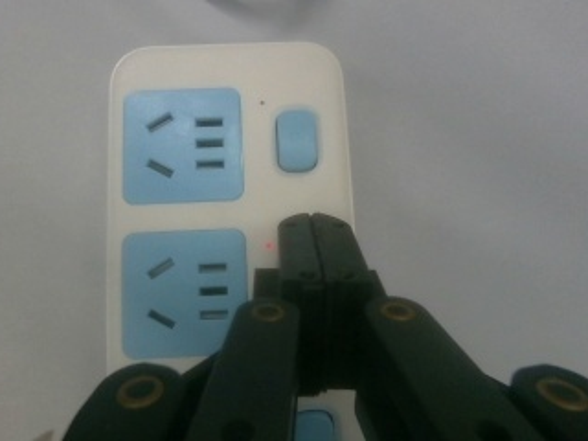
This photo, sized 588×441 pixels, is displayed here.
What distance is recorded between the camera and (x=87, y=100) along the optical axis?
143 millimetres

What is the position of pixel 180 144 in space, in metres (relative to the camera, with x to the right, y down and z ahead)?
(-0.033, -0.022, 0.113)

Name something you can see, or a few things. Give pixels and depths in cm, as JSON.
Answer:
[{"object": "blue rocker switch", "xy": [296, 140], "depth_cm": 11.5}, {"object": "small red light", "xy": [269, 245], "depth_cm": 11.1}, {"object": "strip", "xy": [230, 68], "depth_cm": 11.8}]

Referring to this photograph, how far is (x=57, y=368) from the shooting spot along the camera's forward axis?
0.130m

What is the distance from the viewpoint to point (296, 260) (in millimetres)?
81

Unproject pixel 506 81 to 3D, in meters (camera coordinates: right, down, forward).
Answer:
(0.081, -0.053, 0.156)

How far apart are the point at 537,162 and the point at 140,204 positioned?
0.464 feet

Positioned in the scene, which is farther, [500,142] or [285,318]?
[500,142]

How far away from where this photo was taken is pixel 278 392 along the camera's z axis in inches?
2.11

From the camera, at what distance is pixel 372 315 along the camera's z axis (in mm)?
71

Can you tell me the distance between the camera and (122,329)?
10.5 cm

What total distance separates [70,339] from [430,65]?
0.538 ft

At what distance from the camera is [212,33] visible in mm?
150

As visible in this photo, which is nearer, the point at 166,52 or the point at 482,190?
the point at 166,52

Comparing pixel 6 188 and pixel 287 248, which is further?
pixel 6 188

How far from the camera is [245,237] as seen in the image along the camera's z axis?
0.364 feet

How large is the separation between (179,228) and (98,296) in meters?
0.049

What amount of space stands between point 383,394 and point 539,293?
109 mm
